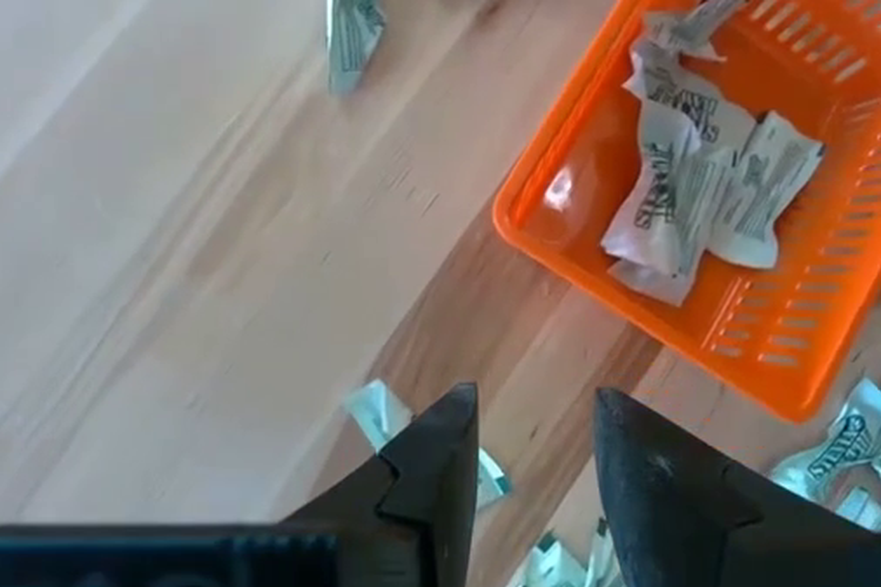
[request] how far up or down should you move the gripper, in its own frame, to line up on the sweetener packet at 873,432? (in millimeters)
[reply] down by 66
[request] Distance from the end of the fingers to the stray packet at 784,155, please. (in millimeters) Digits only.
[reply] 173
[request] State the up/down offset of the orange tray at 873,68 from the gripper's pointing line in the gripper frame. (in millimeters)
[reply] up by 72
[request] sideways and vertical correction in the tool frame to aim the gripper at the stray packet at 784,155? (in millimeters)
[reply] right by 104, then up by 40
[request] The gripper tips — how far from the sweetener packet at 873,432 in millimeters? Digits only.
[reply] 189
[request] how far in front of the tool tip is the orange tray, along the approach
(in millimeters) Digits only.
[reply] 137
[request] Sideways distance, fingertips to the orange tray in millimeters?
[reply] right by 135
